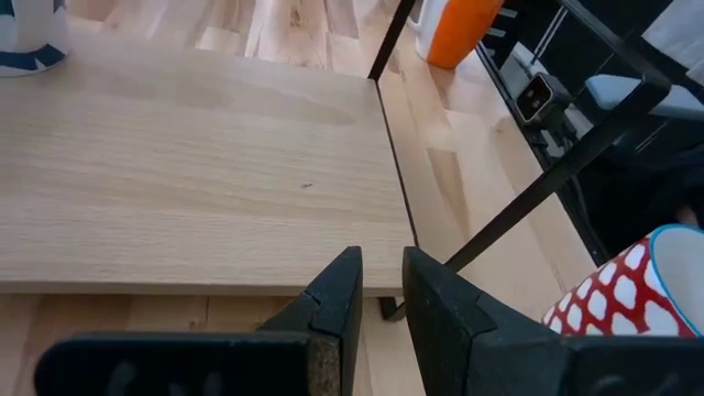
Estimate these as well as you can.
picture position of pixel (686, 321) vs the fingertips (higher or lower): Lower
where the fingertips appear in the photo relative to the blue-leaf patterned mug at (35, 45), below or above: Below
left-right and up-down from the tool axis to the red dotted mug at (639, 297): Right: 4.7 inches, then down: 1.6 inches
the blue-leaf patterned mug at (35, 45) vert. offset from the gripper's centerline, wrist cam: Up: 2.8 inches
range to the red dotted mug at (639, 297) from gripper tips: 5.2 inches
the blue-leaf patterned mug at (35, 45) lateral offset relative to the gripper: Left: 8.1 inches
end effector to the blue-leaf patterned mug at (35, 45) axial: 5.4 inches
